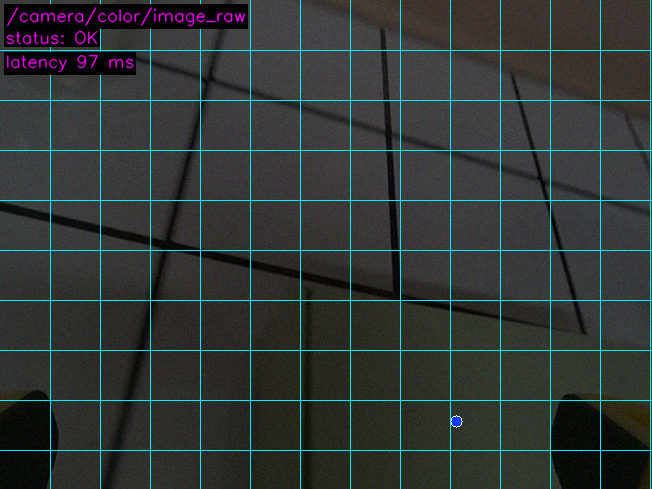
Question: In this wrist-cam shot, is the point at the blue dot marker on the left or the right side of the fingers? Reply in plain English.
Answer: Relative to my fingers, the point at the blue dot marker is on my right.

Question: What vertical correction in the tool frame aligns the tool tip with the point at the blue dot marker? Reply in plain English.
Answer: The up/down offset of the point at the blue dot marker from the tool axis, in the gripper frame, is 0.051 metres down.

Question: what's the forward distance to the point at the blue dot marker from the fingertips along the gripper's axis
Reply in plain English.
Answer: For the fingertips to be even with the point at the blue dot marker, the arm must advance 0.047 metres.

